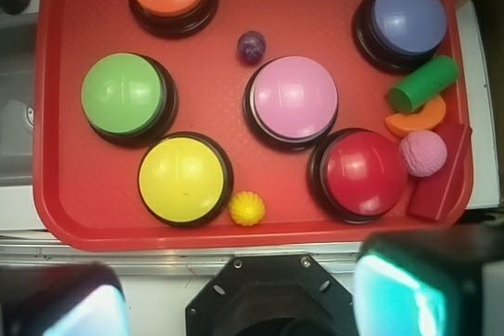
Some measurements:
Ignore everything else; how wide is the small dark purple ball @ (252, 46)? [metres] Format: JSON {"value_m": 0.025}
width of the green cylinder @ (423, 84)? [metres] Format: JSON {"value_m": 0.028}
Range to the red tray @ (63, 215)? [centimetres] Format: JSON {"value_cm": 27.6}
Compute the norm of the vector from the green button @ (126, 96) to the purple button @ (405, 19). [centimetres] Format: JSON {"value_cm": 25.1}
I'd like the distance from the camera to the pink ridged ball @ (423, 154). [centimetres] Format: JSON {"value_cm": 25.8}
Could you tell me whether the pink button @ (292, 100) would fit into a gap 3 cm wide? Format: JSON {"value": false}
